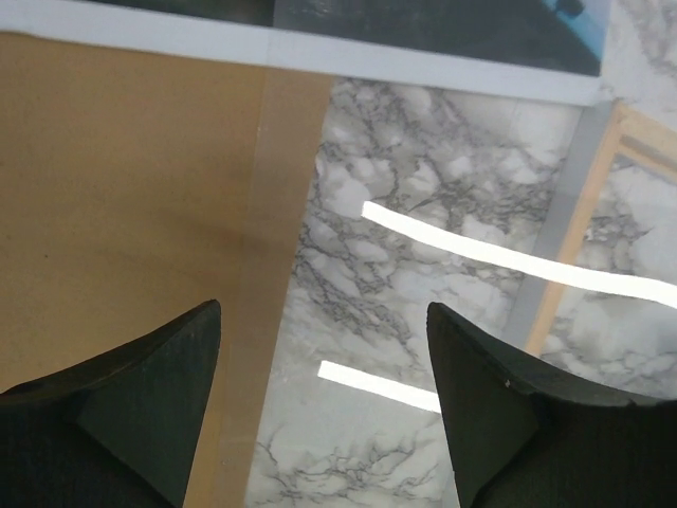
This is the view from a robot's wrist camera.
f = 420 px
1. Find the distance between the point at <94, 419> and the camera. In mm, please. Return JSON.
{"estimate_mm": 73}
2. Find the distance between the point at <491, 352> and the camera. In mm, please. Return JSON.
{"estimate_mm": 95}
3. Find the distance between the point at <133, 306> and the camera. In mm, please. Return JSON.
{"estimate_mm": 199}
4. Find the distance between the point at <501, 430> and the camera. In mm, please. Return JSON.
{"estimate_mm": 80}
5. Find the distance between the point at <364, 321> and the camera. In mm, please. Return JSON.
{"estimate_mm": 240}
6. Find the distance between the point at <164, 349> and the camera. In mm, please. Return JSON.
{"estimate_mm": 101}
